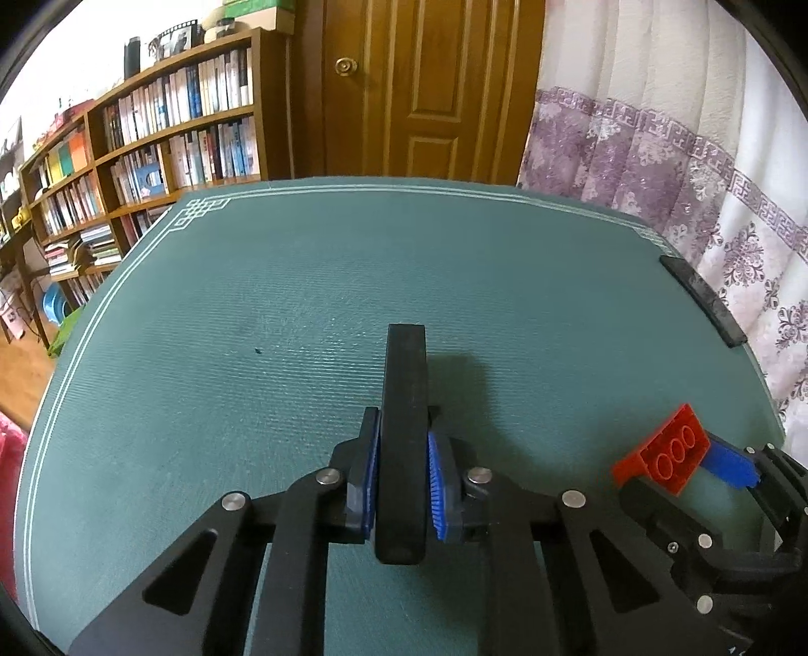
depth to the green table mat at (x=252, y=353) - 17 centimetres.
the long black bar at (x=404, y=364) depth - 12 centimetres.
